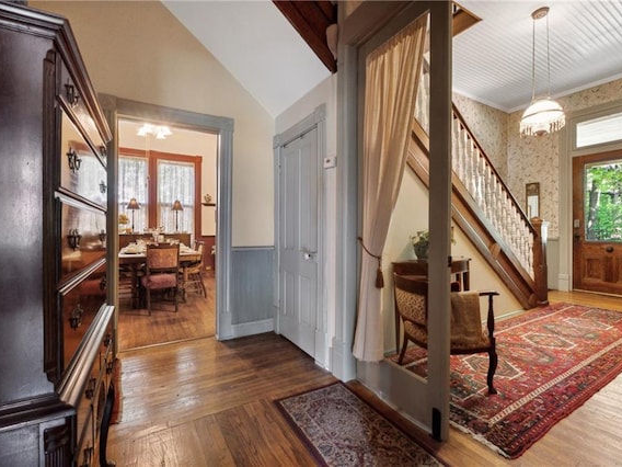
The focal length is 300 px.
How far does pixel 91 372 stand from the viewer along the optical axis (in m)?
0.99

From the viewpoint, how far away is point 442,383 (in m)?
1.68

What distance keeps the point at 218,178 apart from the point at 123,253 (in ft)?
7.65

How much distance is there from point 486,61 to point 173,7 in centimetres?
456

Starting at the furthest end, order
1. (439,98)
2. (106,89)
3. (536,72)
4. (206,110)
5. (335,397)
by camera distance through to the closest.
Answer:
(536,72) → (206,110) → (106,89) → (335,397) → (439,98)

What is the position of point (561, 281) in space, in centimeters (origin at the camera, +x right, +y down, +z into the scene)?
(474, 90, 563)

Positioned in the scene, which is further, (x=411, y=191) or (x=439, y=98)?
(x=411, y=191)

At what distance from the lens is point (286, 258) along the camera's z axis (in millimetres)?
3282

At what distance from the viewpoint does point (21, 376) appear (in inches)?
27.9

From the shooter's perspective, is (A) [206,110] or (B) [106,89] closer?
(B) [106,89]

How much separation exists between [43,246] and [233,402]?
1796mm

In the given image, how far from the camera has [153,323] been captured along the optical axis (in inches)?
146

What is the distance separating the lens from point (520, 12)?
3620 millimetres

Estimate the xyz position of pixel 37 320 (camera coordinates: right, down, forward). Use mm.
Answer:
(-671, 214, 726)

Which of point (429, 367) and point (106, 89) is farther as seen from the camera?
point (106, 89)

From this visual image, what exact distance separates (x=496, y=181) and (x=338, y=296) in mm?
3041

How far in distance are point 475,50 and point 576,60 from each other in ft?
5.63

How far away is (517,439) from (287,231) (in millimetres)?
2444

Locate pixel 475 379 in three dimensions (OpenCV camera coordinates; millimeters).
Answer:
(1326, 1176, 2392)

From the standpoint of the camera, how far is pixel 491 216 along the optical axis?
3.89 meters

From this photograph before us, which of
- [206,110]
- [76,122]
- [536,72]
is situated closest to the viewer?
[76,122]

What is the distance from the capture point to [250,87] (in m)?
3.33

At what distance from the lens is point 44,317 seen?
2.41ft
